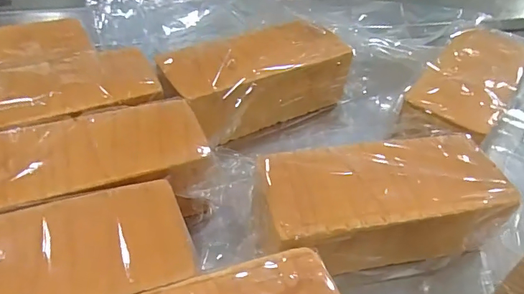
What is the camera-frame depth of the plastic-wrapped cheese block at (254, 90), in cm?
80.7
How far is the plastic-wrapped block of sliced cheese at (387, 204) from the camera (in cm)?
61.0
